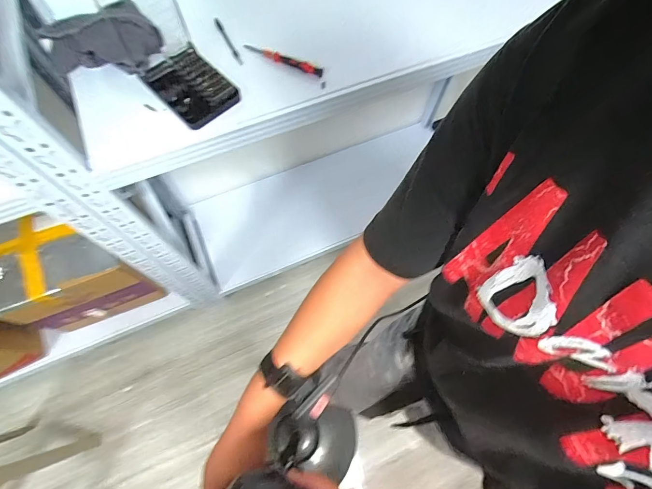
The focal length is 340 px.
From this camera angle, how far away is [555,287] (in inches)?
8.63

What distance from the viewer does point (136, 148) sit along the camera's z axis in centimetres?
55.9

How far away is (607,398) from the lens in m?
0.23

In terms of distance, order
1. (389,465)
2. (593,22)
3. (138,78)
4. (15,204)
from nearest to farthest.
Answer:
(593,22) < (15,204) < (138,78) < (389,465)

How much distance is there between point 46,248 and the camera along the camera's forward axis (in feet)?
2.98

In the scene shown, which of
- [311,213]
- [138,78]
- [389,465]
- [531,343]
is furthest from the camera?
[311,213]

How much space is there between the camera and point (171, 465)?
1161 millimetres

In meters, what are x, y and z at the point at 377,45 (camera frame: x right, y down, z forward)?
(0.183, -0.700, 1.207)

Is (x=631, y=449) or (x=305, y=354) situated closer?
(x=631, y=449)

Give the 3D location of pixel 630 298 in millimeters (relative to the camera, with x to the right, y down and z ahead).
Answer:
(166, 29, 187)

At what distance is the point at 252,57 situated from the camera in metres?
0.60

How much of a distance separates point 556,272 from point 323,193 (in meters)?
1.36

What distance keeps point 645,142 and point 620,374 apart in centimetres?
14.6

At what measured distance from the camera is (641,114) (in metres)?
0.17

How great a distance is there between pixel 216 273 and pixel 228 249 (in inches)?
10.66

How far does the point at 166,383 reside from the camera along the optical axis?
4.020 feet

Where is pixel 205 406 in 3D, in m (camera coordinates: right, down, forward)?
(-0.427, 0.577, 1.219)

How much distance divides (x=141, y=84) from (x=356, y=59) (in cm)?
83.4

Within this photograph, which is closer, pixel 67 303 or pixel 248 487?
pixel 248 487

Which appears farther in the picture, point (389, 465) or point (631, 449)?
point (389, 465)

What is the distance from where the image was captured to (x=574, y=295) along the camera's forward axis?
0.21m

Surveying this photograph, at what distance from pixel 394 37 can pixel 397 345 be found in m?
1.12

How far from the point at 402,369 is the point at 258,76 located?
557mm
